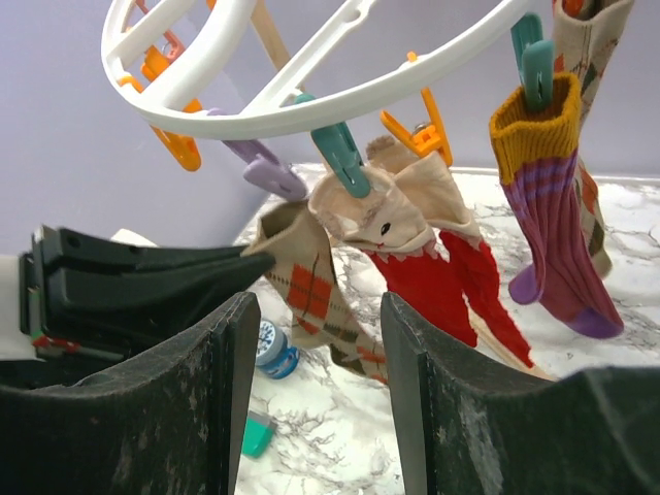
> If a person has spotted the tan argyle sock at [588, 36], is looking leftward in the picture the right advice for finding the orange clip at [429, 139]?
yes
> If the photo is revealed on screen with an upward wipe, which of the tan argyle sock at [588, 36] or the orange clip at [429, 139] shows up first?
the orange clip
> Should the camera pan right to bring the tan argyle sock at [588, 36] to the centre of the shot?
yes
